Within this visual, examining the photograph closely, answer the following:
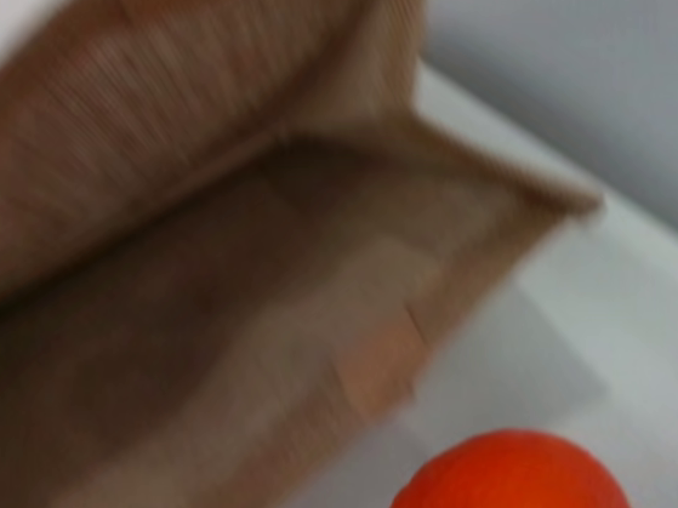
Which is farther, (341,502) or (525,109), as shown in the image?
(525,109)

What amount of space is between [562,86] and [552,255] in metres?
0.123

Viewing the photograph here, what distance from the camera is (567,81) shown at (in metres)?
0.451

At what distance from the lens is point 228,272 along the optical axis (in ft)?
1.207

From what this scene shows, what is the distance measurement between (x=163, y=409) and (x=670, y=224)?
1.024ft

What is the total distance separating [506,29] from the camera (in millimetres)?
470

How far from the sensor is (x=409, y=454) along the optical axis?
0.343 meters

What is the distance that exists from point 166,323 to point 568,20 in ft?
0.921

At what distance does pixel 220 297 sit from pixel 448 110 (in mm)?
209

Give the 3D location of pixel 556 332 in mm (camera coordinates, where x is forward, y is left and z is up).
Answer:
(370, -110, -40)

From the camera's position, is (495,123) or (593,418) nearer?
(593,418)

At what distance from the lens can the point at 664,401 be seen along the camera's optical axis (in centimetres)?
34.5

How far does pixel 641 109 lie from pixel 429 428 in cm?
22.0

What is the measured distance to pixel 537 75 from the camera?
469mm

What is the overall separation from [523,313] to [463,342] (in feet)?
0.116

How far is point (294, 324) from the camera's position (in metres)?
0.344

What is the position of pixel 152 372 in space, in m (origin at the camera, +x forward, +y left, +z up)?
(0.343, 0.086, -0.055)

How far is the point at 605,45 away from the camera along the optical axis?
41.1 centimetres

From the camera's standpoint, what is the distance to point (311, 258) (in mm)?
365

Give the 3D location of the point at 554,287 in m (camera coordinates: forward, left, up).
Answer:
(0.385, -0.114, -0.018)
